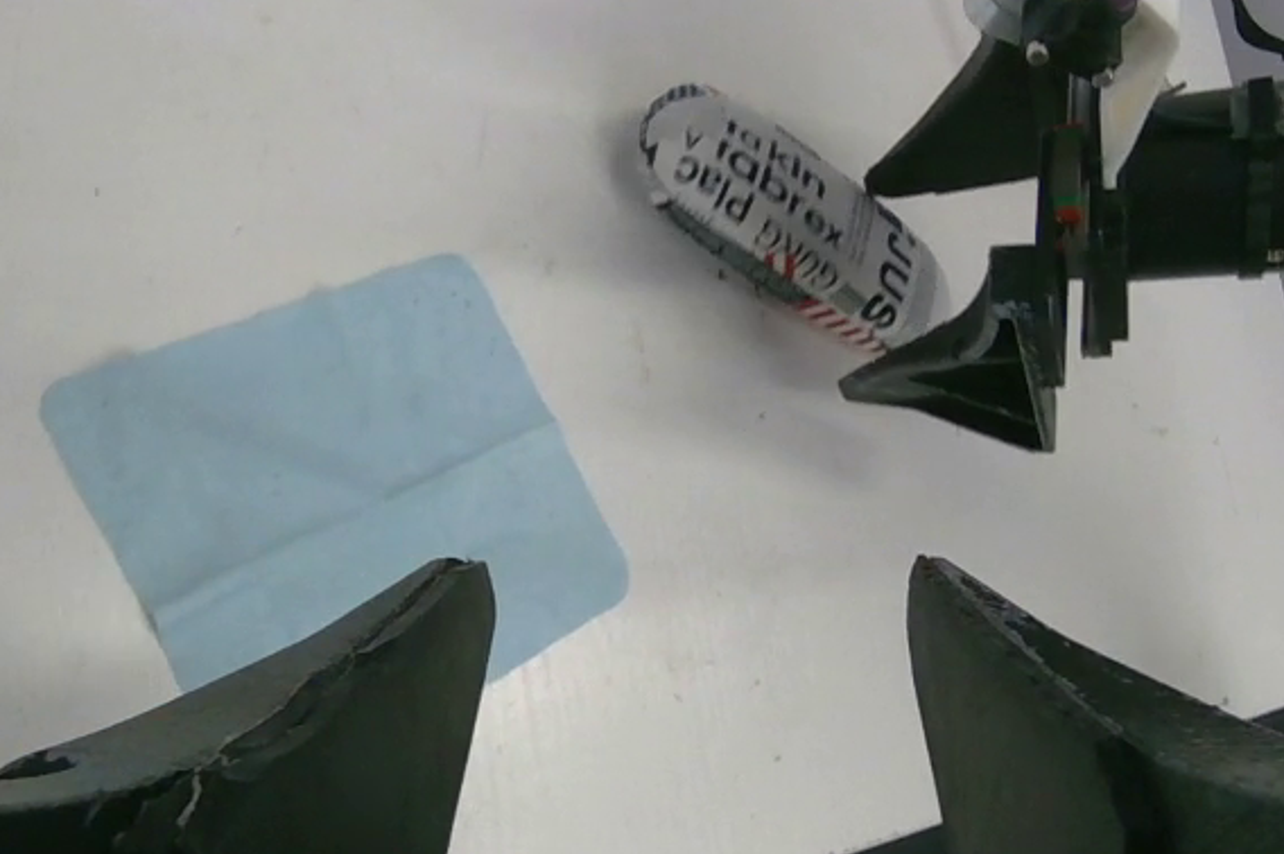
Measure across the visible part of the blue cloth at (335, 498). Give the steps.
Actual size ~ 13.7 cm
Edge pixels: (141, 598), (540, 395)
Size in the image = sqrt((540 - 141)**2 + (598 - 395)**2) = 448 px
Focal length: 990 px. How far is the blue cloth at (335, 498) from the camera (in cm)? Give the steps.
Distance = focal length * actual size / size in the image = 990 * 13.7 / 448 = 30.3 cm
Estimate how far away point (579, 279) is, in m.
0.37
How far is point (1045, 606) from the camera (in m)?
0.47
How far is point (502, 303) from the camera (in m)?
0.34
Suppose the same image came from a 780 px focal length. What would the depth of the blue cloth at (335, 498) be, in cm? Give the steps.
Distance = focal length * actual size / size in the image = 780 * 13.7 / 448 = 23.9 cm
